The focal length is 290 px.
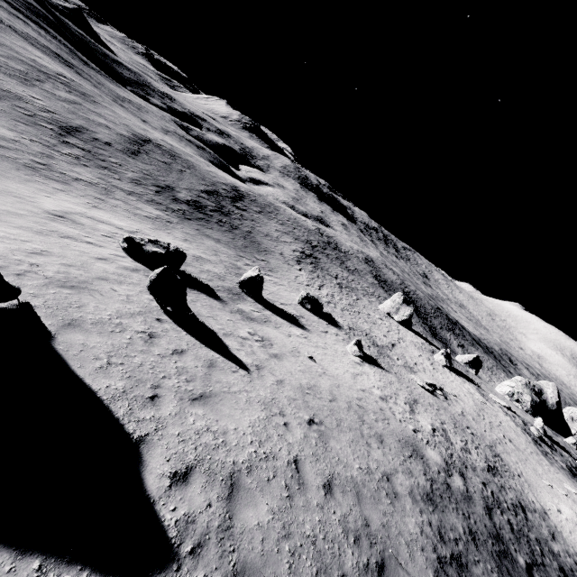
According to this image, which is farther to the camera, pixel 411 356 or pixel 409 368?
pixel 411 356

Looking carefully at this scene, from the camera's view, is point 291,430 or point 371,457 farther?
point 371,457

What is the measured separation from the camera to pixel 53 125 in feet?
104

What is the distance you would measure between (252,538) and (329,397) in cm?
773

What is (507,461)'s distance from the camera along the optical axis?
1981 cm

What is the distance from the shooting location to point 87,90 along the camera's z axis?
55.4m

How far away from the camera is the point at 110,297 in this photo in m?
10.2

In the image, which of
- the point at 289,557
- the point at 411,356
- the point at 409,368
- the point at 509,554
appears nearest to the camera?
the point at 289,557

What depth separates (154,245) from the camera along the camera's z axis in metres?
16.8

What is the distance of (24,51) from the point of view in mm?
48875

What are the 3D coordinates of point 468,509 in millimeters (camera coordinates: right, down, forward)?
(7126, 8769, 11430)

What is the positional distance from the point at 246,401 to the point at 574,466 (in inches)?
1655

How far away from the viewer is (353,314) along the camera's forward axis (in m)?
40.6

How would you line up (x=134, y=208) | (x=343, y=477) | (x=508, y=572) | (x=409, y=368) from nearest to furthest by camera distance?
(x=343, y=477) → (x=508, y=572) → (x=134, y=208) → (x=409, y=368)

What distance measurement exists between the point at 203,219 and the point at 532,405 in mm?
59852

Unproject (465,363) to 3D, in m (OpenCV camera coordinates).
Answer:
(34.89, 14.82, 56.81)

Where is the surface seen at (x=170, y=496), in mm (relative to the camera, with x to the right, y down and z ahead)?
(-2155, 3807, 5285)

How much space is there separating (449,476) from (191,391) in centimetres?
1237

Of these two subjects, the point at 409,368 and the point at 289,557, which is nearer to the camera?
the point at 289,557

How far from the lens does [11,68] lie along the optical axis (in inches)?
1524

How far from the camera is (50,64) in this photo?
175 feet

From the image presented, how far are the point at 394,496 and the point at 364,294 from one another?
49729 millimetres

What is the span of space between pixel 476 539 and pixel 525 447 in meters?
20.6
